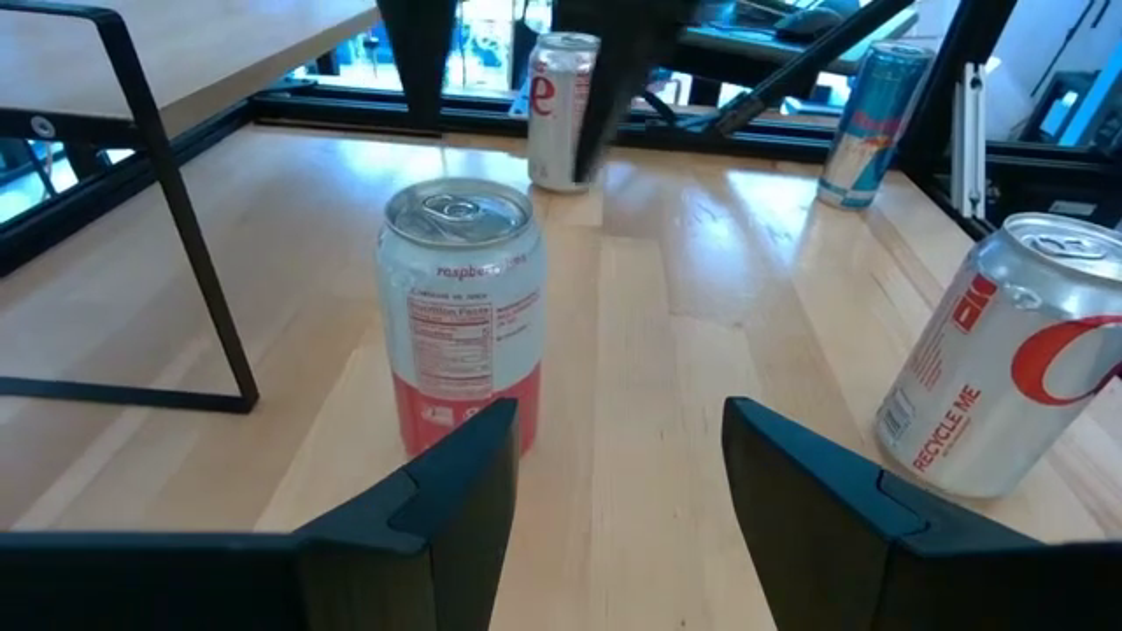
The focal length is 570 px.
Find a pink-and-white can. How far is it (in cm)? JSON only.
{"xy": [460, 316], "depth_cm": 19.6}
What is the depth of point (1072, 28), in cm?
271.9
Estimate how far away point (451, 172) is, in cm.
52.8
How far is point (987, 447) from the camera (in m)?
0.243
